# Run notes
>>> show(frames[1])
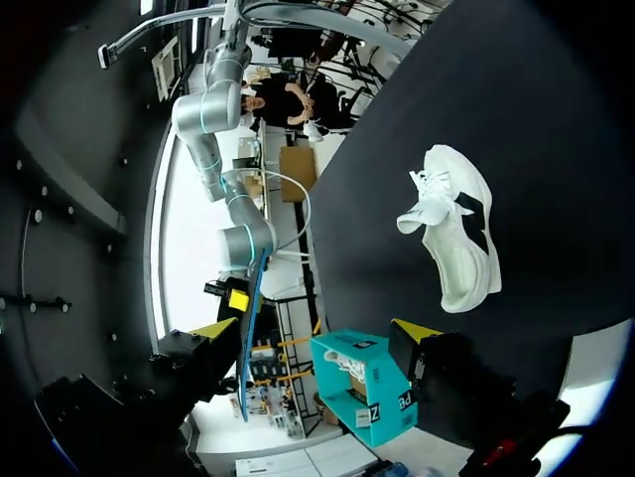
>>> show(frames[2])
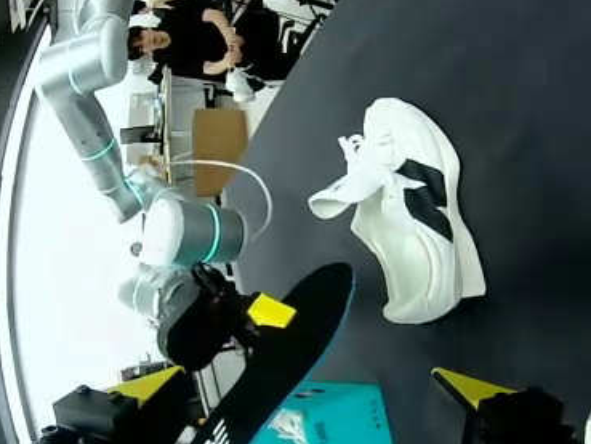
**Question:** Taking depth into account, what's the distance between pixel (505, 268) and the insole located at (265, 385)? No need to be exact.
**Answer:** 0.3 meters.

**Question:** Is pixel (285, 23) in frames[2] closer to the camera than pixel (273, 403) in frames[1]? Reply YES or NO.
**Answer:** YES.

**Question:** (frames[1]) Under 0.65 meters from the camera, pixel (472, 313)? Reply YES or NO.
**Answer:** YES.

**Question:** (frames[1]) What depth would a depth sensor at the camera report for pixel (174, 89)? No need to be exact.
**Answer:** 2.8 meters.

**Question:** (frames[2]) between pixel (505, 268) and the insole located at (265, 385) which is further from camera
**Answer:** Pixel (505, 268).

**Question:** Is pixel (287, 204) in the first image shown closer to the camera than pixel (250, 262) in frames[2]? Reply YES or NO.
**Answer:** NO.

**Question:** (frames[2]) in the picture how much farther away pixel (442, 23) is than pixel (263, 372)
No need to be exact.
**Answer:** 0.1 meters.

